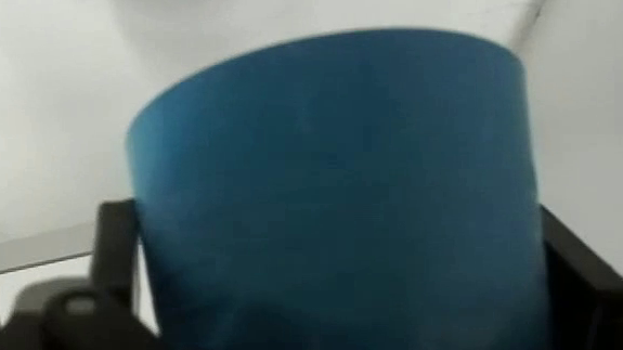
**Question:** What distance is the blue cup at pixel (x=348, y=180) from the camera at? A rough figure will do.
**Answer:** 0.12 m

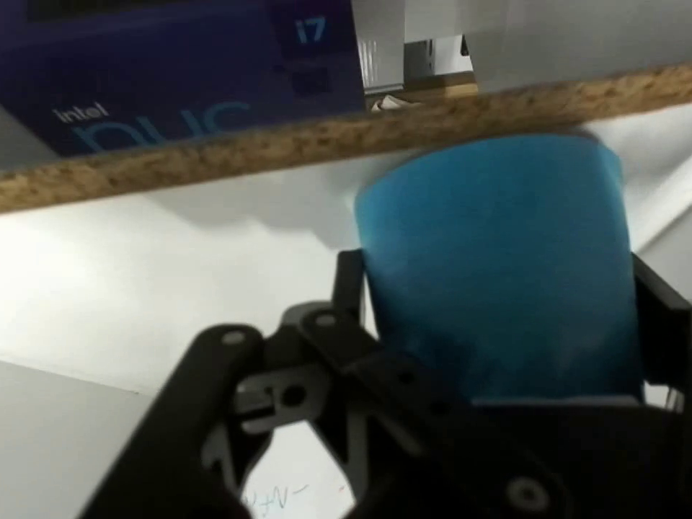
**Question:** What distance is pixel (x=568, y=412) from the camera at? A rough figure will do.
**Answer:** 0.09 m

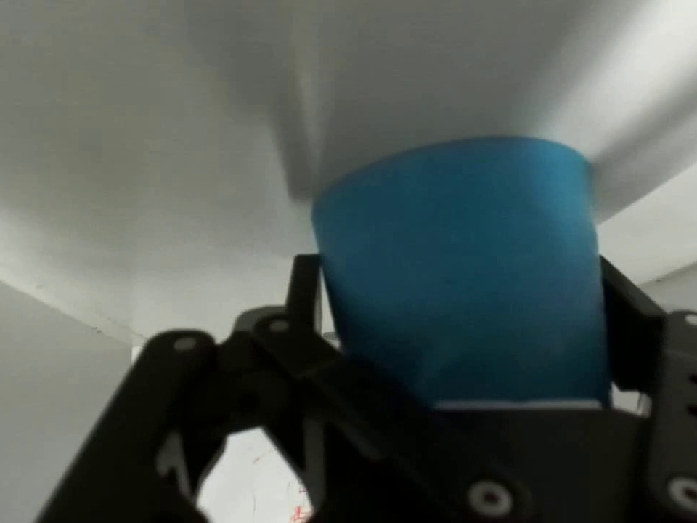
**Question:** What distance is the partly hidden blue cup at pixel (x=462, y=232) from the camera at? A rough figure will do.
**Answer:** 0.12 m

